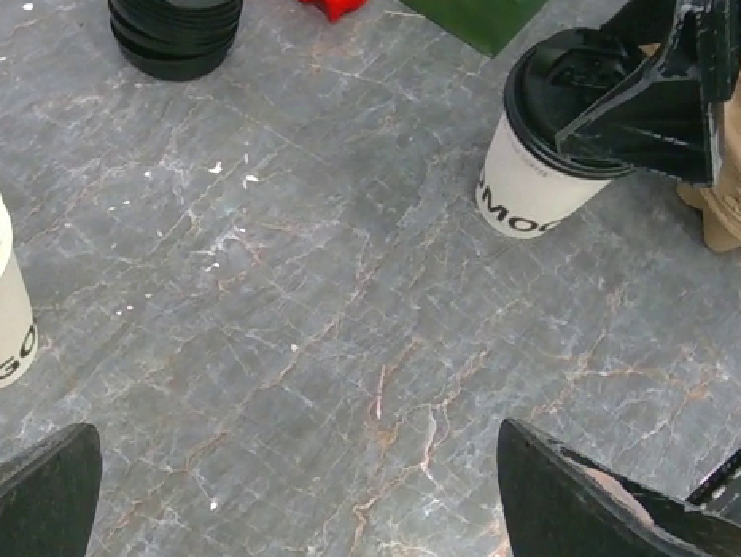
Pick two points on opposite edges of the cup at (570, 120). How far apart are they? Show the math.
Actual size ≈ 12.9 cm
Edges: (537, 236), (596, 31)
Size in the image = √((596 − 537)² + (236 − 31)²) = 213 px
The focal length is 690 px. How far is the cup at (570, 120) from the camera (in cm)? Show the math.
Depth = focal length × actual size ÷ size in the image = 690 × 12.9 ÷ 213 = 41.8 cm
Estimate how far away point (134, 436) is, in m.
0.391
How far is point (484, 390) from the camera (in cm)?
42.6
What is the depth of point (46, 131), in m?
0.469
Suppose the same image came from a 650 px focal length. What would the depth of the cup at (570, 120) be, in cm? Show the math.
Depth = focal length × actual size ÷ size in the image = 650 × 12.9 ÷ 213 = 39.4 cm
